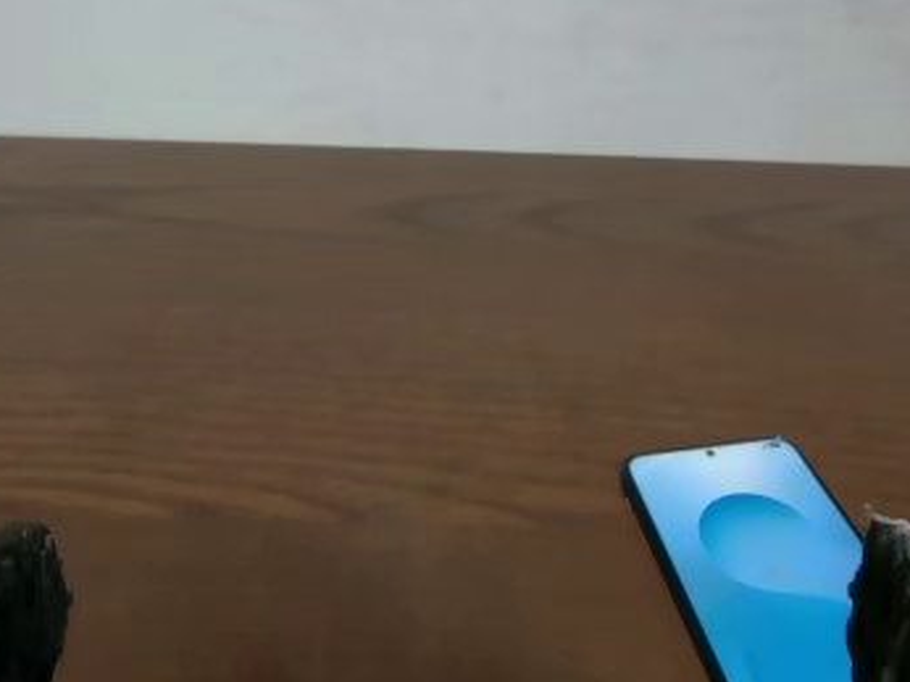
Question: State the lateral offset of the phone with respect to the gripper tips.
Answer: right: 10.2 centimetres

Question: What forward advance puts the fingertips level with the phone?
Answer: approximately 16.9 centimetres

